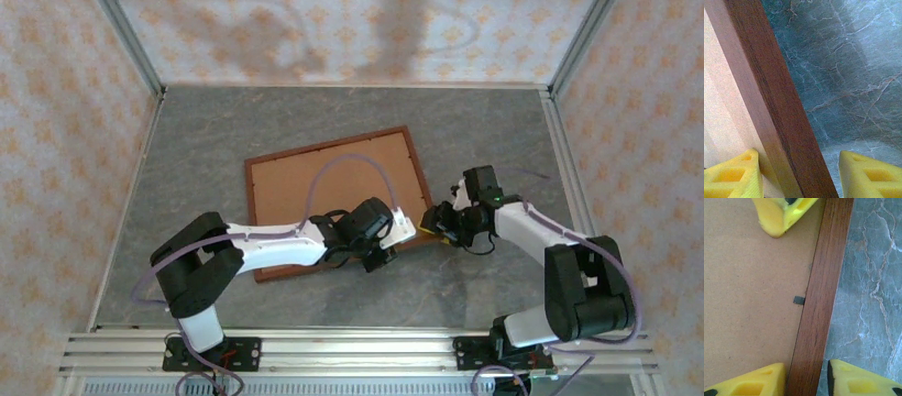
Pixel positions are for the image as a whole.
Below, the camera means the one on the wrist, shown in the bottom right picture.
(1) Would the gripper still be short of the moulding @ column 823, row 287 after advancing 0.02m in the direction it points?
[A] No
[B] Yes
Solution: B
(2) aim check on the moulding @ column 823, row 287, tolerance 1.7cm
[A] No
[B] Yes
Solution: A
